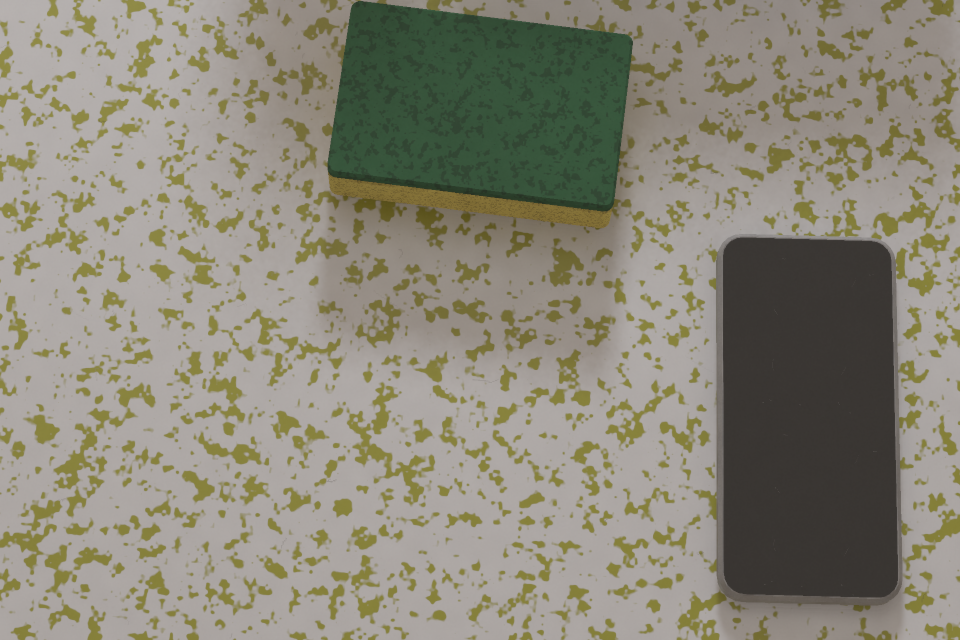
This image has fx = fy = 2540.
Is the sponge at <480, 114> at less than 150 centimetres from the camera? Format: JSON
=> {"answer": true}
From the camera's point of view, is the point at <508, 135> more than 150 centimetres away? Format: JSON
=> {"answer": false}
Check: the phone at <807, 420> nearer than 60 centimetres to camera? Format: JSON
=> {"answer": false}
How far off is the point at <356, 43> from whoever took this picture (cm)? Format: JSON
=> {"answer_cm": 100.7}
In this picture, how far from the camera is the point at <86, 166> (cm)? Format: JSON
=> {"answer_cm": 102.1}
